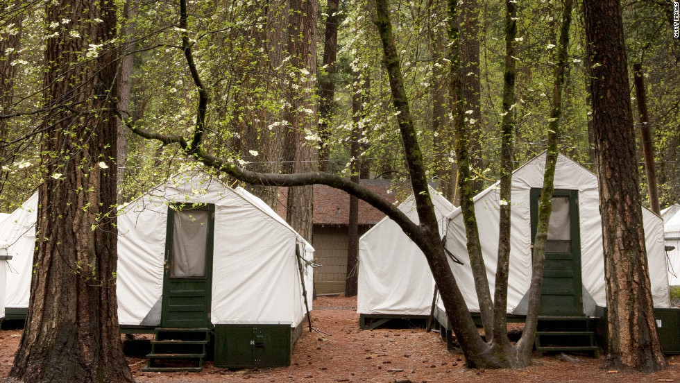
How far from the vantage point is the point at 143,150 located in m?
17.3

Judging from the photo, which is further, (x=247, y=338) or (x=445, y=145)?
(x=445, y=145)

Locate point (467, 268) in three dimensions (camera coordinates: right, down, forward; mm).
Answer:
(1989, 1209, 9719)

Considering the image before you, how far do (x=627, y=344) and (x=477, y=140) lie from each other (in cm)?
312

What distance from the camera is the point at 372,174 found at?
32.4 meters

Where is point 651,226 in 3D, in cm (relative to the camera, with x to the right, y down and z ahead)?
(477, 54, 952)

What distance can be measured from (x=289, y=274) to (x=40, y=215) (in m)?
4.03

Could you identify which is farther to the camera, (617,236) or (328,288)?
(328,288)

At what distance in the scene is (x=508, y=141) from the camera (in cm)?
761

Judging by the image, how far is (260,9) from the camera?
5.87 metres

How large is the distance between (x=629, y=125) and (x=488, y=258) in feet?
10.2

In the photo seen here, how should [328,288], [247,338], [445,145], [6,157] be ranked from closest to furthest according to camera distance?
1. [6,157]
2. [247,338]
3. [445,145]
4. [328,288]

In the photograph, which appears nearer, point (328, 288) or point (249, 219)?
point (249, 219)

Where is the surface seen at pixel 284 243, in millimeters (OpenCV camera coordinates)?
(-826, 775, 9203)

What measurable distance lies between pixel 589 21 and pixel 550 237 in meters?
3.34

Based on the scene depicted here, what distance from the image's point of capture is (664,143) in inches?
500

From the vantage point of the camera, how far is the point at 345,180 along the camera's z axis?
6.59m

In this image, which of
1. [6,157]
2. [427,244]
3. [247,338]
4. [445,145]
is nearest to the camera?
[6,157]

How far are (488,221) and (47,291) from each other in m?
6.45

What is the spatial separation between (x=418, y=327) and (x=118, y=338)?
23.2 feet

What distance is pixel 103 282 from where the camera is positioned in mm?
5867

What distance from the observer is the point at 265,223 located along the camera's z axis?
9.20 meters

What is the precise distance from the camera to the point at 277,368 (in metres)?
8.51
